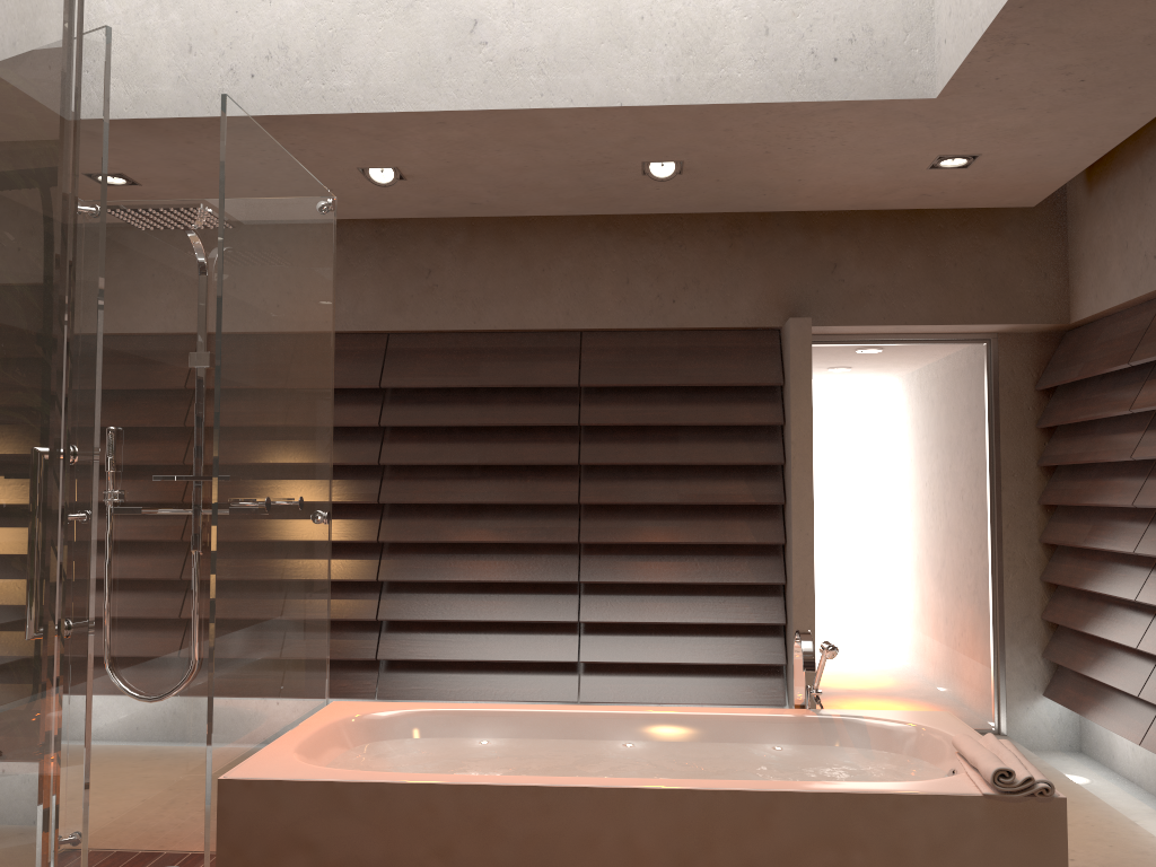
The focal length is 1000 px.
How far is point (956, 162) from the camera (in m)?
3.933
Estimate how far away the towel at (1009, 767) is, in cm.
246.8
